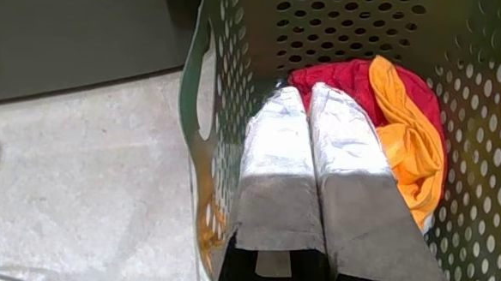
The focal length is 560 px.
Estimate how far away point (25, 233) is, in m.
0.726
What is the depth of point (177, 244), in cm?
72.2
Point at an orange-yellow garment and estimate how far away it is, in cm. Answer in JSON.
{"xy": [409, 137], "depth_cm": 58.9}
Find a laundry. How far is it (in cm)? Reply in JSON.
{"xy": [390, 92], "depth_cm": 64.9}
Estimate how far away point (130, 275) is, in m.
0.705
